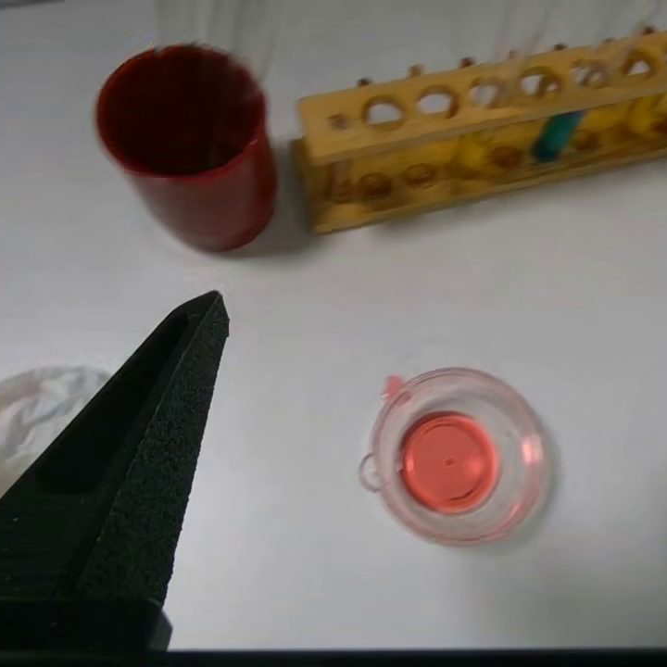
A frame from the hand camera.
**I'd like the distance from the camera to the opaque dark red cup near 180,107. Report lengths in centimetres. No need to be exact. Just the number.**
32

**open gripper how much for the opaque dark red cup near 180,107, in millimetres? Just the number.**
78

